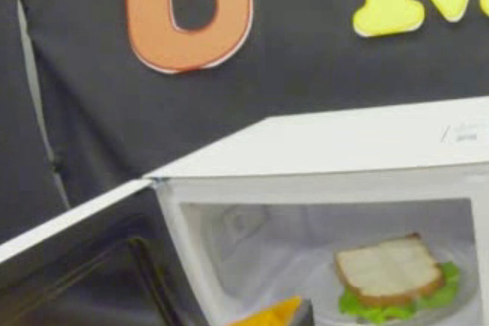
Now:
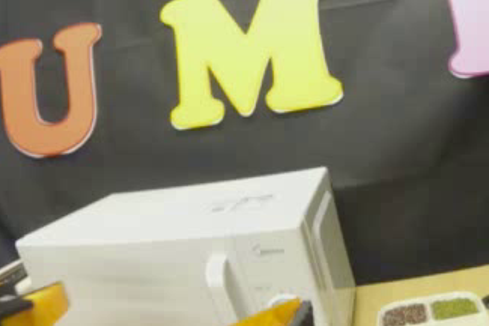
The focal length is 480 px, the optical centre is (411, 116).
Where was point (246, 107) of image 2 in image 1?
[453, 11]
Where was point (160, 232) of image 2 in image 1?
[387, 167]
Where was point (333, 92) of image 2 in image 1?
out of view
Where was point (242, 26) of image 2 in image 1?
out of view
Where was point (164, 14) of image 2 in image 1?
out of view
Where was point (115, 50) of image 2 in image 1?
out of view
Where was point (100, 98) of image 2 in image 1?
out of view
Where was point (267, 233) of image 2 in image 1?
out of view
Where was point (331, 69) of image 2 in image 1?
out of view
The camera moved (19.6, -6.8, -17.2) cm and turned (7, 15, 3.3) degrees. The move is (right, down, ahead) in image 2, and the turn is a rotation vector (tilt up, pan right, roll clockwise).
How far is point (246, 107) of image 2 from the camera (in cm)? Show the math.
Match in image 1: (453, 11)
Lens distortion: too large to triangulate
Depth ≈ 92.7 cm
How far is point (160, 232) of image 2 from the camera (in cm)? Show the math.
Match in image 1: (387, 167)
Lens distortion: too large to triangulate
Depth ≈ 50.5 cm
